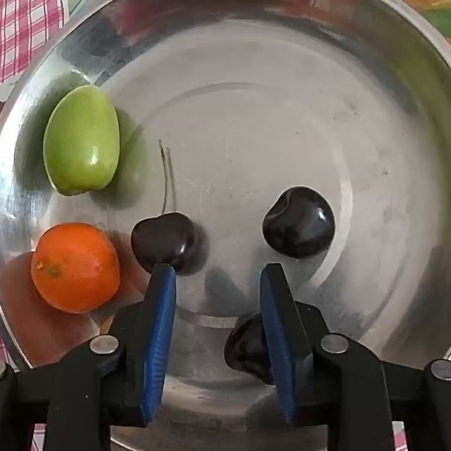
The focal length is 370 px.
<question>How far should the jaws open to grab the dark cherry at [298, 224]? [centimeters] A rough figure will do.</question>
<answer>3 cm</answer>
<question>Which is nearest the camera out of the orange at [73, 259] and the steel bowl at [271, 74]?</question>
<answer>The orange</answer>
